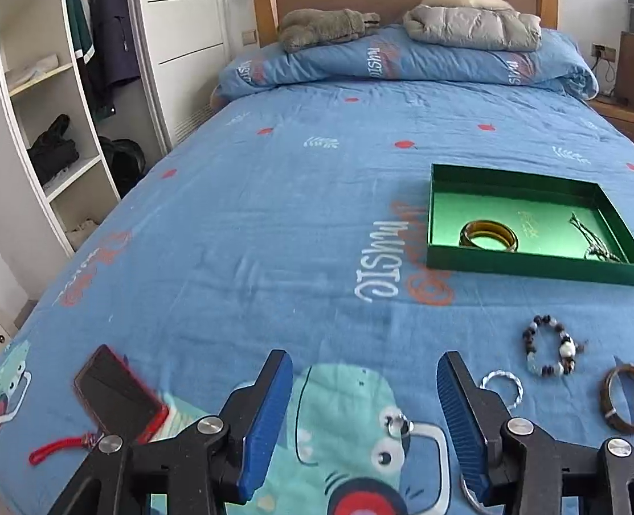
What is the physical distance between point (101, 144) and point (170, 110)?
340 millimetres

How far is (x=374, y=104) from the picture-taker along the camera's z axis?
95.0 centimetres

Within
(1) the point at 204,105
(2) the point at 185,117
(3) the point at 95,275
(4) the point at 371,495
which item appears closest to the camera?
(4) the point at 371,495

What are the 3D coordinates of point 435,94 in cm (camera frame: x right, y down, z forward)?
(36.6, -53.1, 99.6)

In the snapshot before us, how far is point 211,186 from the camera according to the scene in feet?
2.18

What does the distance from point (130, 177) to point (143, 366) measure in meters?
1.27

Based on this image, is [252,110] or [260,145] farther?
[252,110]

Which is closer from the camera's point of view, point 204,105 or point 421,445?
point 421,445

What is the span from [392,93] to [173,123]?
945 mm

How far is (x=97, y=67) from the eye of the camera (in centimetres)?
98.4

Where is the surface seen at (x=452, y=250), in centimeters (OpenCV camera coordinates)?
(14.8, -0.8, 36.6)

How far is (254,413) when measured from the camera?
0.256ft

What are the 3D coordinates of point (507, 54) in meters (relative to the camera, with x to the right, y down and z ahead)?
(0.701, -0.797, 1.036)

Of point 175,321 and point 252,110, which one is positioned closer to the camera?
point 175,321

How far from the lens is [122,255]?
544mm

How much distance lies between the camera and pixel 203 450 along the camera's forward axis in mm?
64

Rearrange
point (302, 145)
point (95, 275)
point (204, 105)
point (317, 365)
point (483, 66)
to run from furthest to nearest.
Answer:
point (204, 105) > point (483, 66) > point (302, 145) > point (95, 275) > point (317, 365)

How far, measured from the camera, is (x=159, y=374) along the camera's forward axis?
0.35 meters

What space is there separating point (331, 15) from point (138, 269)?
1.23m

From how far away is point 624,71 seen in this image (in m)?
1.14

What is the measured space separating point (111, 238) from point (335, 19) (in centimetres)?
115.1

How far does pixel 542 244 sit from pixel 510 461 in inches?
16.43

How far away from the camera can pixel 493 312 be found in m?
0.33
